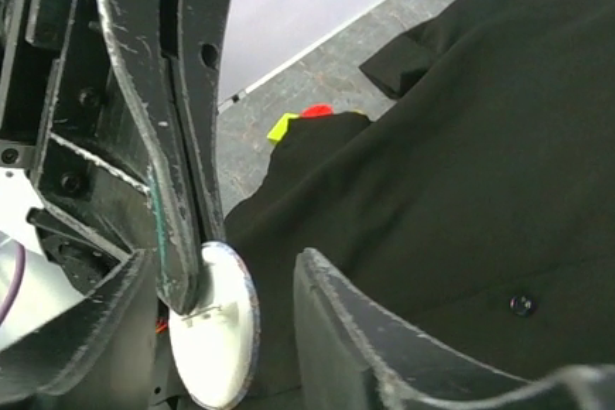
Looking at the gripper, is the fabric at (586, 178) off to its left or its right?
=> Right
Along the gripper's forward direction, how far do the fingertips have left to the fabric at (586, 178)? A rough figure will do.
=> Around 17 centimetres
